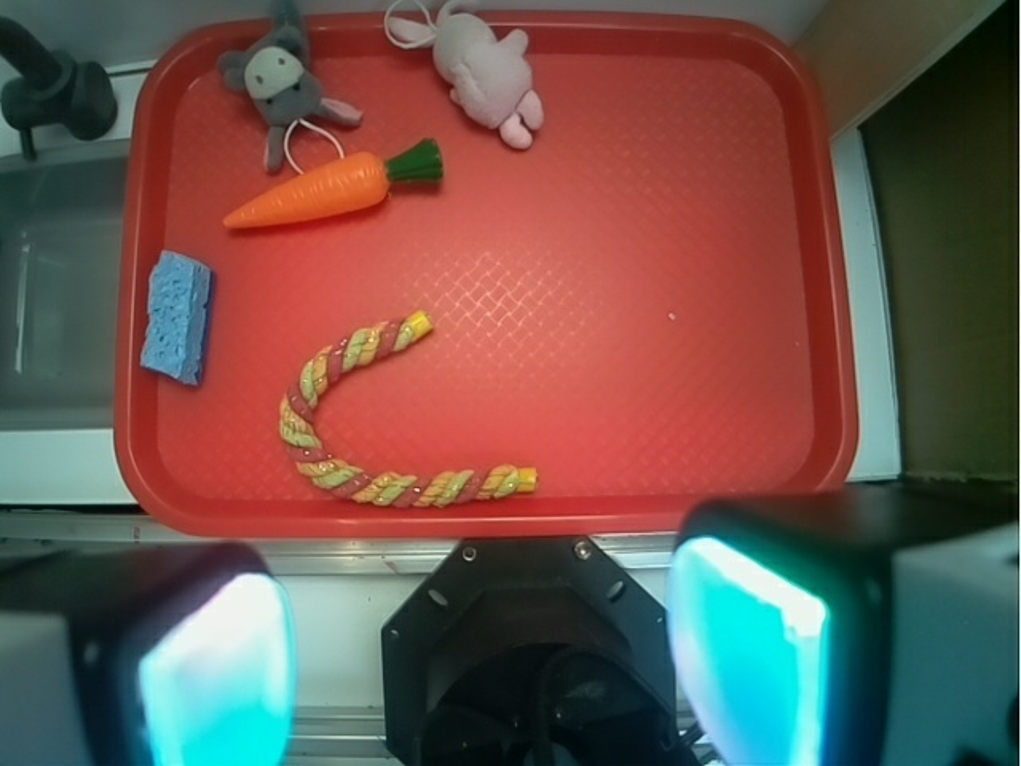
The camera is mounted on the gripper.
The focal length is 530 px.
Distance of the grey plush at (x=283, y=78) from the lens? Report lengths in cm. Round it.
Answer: Roughly 28 cm.
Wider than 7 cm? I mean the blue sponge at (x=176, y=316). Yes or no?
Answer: No.
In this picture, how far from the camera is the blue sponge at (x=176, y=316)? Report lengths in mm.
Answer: Roughly 281 mm.
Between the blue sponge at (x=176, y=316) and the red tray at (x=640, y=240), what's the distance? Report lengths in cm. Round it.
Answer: Roughly 26 cm.
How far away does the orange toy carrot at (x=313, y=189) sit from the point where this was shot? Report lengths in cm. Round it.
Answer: Roughly 29 cm.
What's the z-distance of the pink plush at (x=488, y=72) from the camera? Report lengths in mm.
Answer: Roughly 288 mm.
